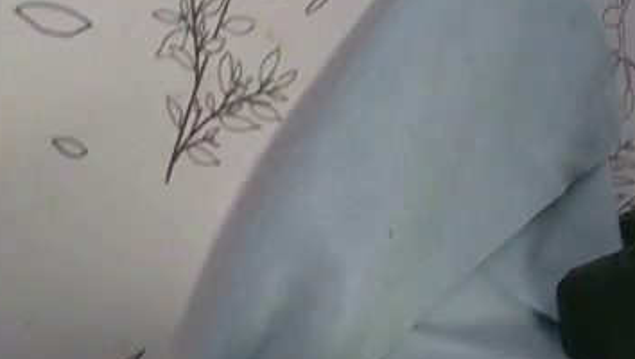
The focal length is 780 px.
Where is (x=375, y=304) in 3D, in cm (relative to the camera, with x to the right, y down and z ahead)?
(0.9, 1.9, 11.8)

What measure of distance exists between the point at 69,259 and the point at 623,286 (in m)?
0.09

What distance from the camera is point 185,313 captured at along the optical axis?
4.31 inches

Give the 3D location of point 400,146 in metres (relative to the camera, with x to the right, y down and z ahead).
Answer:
(0.013, -0.005, 0.125)

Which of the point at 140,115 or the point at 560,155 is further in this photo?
the point at 560,155

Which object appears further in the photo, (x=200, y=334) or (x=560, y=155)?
(x=560, y=155)

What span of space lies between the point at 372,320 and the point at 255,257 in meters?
0.02

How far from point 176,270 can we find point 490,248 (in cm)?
5.5

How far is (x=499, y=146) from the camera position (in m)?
0.14

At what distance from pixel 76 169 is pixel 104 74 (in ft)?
0.05

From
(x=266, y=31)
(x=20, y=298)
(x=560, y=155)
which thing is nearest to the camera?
(x=20, y=298)

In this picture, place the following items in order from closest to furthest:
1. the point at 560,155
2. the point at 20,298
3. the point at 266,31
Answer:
1. the point at 20,298
2. the point at 266,31
3. the point at 560,155

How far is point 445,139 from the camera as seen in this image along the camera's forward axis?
5.16 inches

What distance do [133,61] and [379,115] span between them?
0.04 metres

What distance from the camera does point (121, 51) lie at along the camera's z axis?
10.9cm

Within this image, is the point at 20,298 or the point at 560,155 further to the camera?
the point at 560,155

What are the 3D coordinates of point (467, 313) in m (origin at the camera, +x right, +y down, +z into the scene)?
(0.025, 0.023, 0.132)

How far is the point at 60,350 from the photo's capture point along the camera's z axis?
10.0 centimetres

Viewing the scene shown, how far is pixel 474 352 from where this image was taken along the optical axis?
129 millimetres

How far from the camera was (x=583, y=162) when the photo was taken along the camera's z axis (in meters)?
0.15

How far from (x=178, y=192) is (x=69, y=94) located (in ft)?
0.07

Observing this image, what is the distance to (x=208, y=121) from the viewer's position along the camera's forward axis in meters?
0.12

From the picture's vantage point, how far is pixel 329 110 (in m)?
0.12
